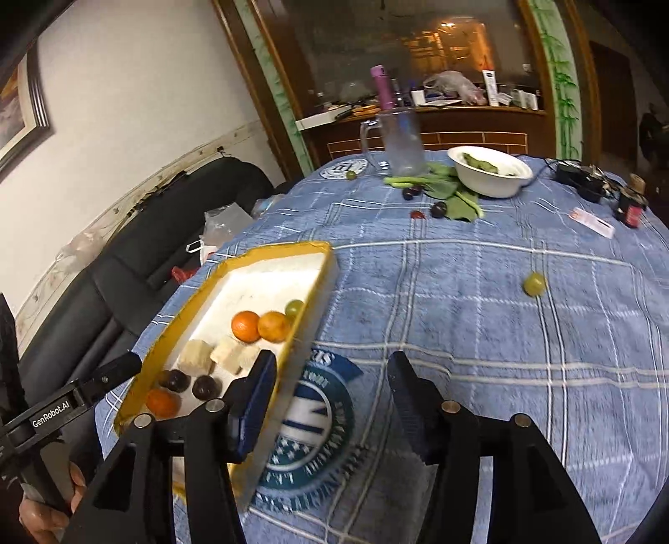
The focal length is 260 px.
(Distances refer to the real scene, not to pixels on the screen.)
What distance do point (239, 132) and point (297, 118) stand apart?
485 millimetres

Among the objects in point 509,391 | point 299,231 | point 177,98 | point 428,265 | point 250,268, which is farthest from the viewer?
point 177,98

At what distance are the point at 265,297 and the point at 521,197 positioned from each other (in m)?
0.435

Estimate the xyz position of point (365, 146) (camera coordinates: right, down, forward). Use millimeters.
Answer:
(69, -280, 449)

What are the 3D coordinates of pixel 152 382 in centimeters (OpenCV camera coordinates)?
(-21.9, 11.6, 24.5)

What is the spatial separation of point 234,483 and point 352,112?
1327mm

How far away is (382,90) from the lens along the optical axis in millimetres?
869

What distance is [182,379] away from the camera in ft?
0.795

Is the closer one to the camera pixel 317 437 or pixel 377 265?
pixel 317 437

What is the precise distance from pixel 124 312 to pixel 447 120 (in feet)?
4.918

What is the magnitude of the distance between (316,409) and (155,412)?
0.588 feet

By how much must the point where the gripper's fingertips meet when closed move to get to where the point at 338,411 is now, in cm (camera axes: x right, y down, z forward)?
(0.5, 6.2, 6.0)

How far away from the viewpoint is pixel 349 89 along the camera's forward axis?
1.085 metres

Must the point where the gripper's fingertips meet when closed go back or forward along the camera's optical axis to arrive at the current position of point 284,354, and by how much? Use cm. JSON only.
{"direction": "forward", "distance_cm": 6.2}

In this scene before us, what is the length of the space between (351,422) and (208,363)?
0.168m

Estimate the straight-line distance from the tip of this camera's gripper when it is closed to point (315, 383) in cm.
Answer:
9.9

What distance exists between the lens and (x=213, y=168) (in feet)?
3.694

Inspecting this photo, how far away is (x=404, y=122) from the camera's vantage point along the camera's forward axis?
1.259ft

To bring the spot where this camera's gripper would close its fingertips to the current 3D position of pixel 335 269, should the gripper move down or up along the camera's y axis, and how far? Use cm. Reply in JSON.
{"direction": "up", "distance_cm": 5.9}

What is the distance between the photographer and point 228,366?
0.234 m

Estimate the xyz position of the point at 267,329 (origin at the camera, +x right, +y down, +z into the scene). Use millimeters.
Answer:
(-62, 41, 247)

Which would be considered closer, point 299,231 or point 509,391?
point 509,391

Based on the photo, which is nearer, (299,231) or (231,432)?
(231,432)

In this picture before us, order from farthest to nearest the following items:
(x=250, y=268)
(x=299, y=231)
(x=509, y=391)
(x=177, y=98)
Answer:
1. (x=177, y=98)
2. (x=299, y=231)
3. (x=250, y=268)
4. (x=509, y=391)

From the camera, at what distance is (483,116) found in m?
0.725

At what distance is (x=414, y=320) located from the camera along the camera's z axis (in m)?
0.230

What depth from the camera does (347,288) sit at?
0.961 feet
